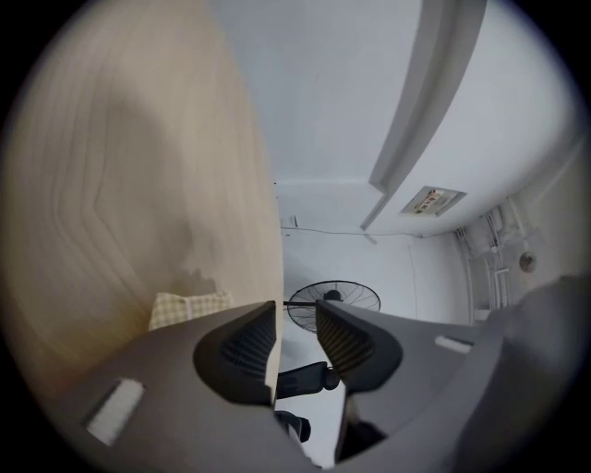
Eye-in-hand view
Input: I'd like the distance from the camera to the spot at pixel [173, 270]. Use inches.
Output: roughly 4.2 inches
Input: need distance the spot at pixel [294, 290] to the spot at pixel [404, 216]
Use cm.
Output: roughly 135.3 centimeters
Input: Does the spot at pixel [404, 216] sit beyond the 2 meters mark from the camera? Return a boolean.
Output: false
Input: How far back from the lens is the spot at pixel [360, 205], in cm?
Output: roughly 113.5 centimeters
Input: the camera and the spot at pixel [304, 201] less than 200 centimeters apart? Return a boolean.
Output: true
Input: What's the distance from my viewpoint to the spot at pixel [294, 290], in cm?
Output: roughly 144.7 centimeters
